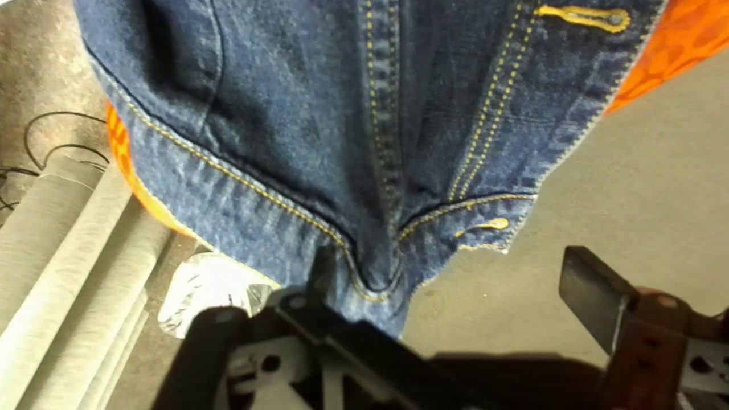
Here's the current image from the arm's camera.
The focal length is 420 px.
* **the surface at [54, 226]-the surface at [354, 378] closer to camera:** surface at [354, 378]
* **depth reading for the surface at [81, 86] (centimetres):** 118.1
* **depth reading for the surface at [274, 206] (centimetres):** 18.8
